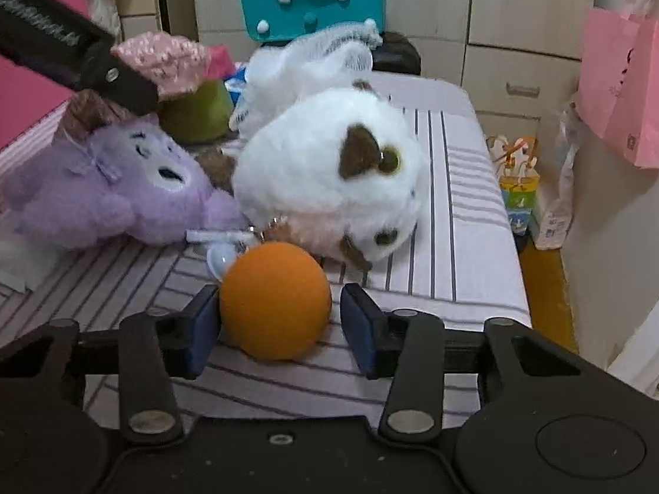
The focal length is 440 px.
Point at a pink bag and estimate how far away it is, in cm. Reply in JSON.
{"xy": [631, 82], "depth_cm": 58.7}
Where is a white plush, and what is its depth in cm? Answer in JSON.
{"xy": [328, 172], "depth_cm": 15.5}
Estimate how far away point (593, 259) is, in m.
0.855
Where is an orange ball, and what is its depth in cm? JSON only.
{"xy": [274, 299], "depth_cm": 14.0}
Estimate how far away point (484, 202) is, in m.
0.232
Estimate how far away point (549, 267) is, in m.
1.055
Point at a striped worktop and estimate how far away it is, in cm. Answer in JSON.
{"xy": [453, 154], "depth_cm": 27.3}
